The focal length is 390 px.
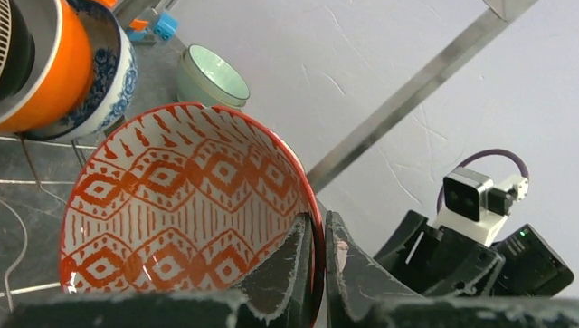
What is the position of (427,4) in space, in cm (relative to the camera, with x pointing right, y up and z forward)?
(23.7, 27.2, 65.5)

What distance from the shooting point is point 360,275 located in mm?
85

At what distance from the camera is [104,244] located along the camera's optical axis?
18.5cm

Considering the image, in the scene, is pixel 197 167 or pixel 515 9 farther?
pixel 515 9

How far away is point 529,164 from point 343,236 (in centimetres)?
66.3

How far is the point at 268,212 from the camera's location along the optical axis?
0.591 ft

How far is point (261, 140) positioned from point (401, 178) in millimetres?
612

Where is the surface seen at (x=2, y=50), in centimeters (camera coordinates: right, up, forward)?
(-17.4, 6.9, 25.4)

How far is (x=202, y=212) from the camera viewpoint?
0.19 metres

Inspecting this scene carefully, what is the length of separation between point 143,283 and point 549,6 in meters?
0.70

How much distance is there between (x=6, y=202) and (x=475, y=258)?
37.8 cm

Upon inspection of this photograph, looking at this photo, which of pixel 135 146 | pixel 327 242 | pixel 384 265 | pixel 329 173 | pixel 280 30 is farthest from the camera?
pixel 280 30

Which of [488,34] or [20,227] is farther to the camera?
[20,227]

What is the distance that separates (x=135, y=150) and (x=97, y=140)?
288 millimetres

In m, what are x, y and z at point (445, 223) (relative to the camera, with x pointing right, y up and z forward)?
(0.155, -0.059, 0.375)

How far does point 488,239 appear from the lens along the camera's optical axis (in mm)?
345

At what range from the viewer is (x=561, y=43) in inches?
23.32

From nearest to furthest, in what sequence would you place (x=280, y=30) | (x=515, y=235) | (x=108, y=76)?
1. (x=108, y=76)
2. (x=515, y=235)
3. (x=280, y=30)

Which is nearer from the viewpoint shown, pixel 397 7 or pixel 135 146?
pixel 135 146

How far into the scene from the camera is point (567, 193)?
627mm

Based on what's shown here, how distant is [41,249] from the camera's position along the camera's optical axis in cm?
31.2

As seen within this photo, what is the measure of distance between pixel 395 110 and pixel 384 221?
1.796ft

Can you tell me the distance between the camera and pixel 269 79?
2.561ft
